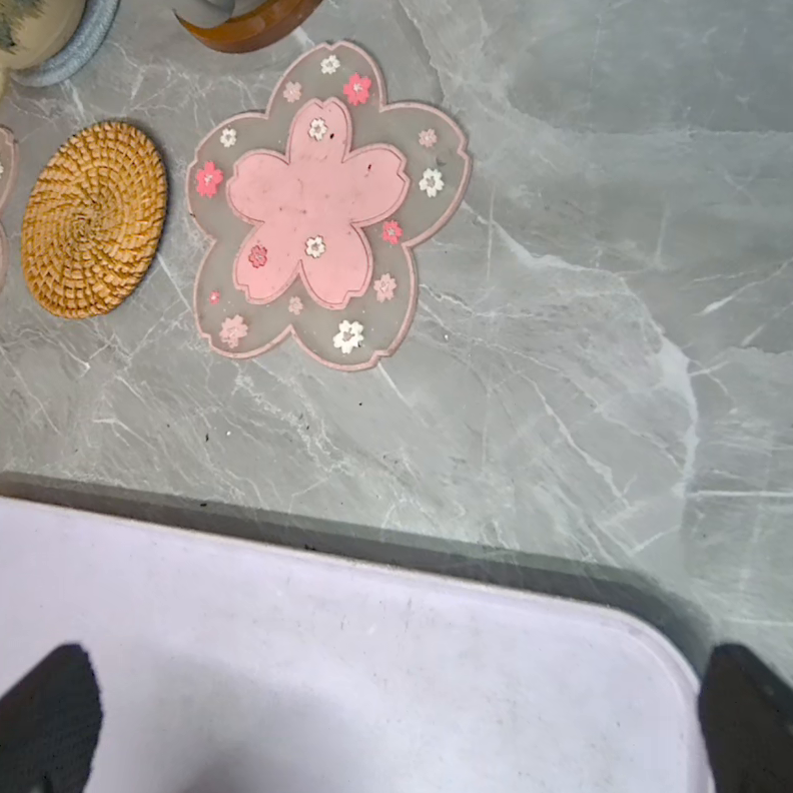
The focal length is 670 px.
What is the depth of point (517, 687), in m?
0.247
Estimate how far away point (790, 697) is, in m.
0.080
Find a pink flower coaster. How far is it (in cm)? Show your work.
Pixel: (329, 180)
Opposite edges: (256, 355), (373, 62)
Apparent size = √((373 - 256)² + (355 - 62)²) = 315 px
True size ≈ 14.3 cm
Depth = focal length · true size / apparent size = 670 · 14.3 / 315 = 30.4 cm
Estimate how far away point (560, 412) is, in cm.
26.4
